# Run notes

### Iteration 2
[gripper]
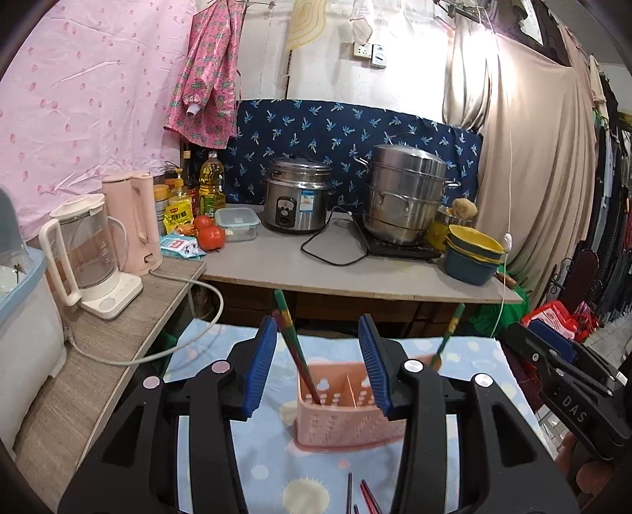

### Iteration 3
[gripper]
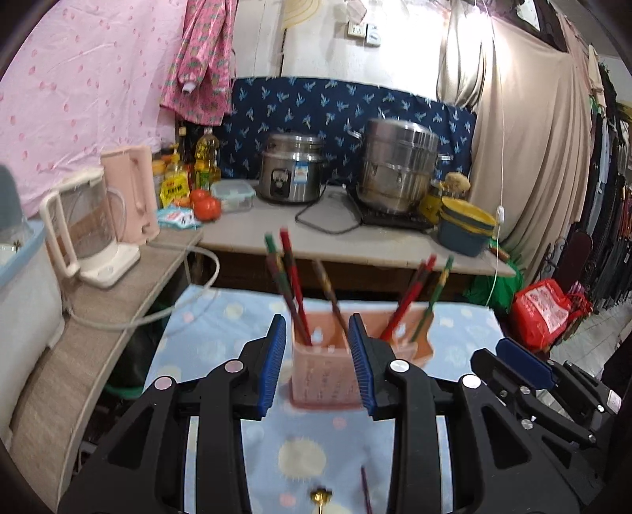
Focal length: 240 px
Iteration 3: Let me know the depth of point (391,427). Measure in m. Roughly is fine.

Roughly 0.27 metres

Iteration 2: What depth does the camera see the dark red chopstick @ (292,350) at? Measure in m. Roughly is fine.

Roughly 0.24 metres

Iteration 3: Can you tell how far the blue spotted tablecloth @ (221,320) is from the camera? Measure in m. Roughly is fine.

Roughly 0.42 metres

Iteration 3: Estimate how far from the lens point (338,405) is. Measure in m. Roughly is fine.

Roughly 0.30 metres

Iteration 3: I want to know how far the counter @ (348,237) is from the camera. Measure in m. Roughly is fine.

Roughly 0.72 metres

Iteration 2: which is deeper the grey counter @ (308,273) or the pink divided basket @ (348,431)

The grey counter

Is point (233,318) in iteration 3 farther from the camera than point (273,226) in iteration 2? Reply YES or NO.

NO

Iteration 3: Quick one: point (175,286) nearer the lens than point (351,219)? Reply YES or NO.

YES

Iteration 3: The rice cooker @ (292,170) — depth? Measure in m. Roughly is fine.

Roughly 0.80 metres

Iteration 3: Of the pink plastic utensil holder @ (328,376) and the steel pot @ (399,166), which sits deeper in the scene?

The steel pot

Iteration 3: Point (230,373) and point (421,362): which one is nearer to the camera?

Point (230,373)

